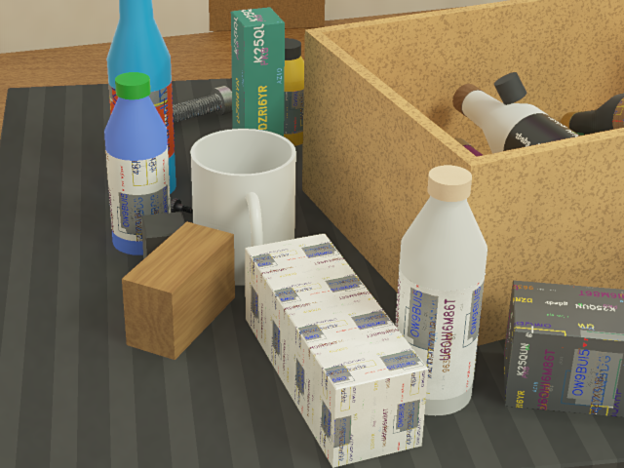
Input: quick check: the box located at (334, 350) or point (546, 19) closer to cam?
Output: The box located at (334, 350).
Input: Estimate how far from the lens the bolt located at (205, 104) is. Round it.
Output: 133 centimeters.
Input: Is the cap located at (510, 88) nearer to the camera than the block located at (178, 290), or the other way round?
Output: The block.
